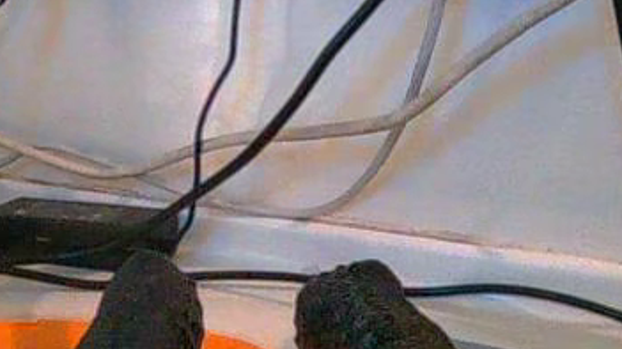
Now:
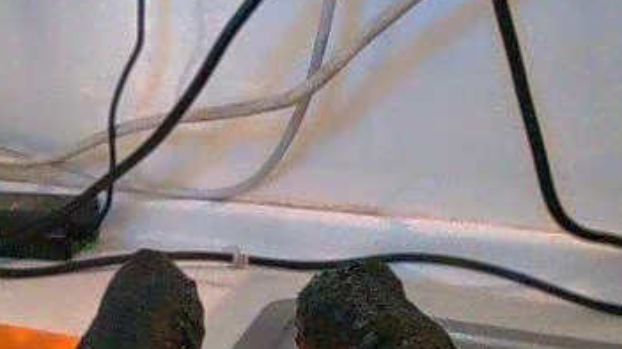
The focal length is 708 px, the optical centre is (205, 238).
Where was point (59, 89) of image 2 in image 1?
[145, 102]
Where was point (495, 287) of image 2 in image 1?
[597, 327]
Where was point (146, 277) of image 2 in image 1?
on the gripper
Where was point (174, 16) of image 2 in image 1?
[267, 33]
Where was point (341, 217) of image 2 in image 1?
[431, 244]
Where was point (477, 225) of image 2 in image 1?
[579, 260]
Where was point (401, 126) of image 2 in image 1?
[501, 153]
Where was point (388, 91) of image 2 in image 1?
[490, 116]
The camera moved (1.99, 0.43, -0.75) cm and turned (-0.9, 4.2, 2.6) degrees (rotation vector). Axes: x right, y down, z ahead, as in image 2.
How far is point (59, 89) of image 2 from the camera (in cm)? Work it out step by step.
Same point in image 1: (145, 102)
Lens distortion: small
Without the rotation = (145, 102) rotated by (0.9, -4.2, -2.6) degrees = (86, 93)
Disparity in x = 86 − 59 = 27 px
Pixels from centre = 86 − 205 = -119 px
Depth = (focal length × move right − pixels from centre × move ahead) / disparity = (708 × 1.99 − (-119) × (-0.75)) / 27 = (1408.92 − 89.25) / 27 = 1319.67 / 27 = 48.9 cm
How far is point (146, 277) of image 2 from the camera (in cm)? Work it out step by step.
Same point in image 1: it moves with the camera, so can't triangulate
Depth ≈ 9.4 cm
